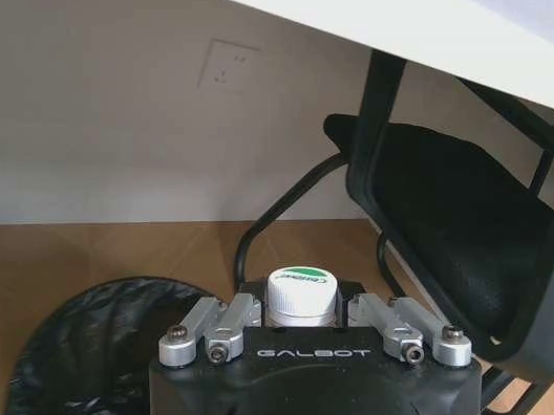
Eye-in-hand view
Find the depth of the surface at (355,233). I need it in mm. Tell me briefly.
Along the camera's viewing axis, the surface at (355,233) is 1040 mm out.
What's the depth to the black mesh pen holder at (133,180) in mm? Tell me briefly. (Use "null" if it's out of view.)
null
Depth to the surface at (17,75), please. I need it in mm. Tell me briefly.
The estimated depth of the surface at (17,75) from the camera is 490 mm.
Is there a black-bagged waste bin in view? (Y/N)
Y.
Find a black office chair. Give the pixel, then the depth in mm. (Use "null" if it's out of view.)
(463,236), 452 mm
